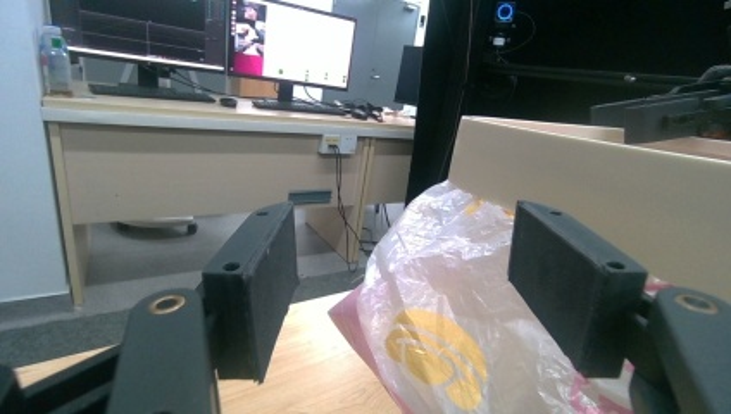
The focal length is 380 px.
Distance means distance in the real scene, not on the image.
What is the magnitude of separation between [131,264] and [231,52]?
39.90 inches

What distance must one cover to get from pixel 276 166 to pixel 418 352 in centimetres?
146.2

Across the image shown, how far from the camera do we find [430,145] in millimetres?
1567

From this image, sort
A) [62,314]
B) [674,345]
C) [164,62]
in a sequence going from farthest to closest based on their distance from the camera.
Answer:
[164,62] > [62,314] > [674,345]

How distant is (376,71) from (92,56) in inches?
148.59

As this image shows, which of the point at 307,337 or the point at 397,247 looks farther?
the point at 307,337

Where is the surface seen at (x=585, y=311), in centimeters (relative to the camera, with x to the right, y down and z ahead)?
(4.2, 2.0, 7.1)

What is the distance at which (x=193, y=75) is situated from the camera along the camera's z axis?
77.76 inches

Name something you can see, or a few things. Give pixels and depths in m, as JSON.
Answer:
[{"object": "bin wall", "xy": [602, 199], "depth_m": 0.117}, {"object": "hanging bag", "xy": [447, 318], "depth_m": 0.143}]

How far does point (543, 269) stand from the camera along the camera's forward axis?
0.085 m

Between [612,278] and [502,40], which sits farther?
[502,40]

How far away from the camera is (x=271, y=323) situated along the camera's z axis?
0.080 metres

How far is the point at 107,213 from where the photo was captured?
128.8 cm

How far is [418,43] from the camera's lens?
191.45 inches

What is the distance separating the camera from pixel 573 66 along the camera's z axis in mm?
1238

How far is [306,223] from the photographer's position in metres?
2.271

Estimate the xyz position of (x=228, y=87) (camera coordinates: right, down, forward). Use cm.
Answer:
(-73.9, -64.4, 200.2)

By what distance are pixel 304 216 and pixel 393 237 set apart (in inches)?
86.05
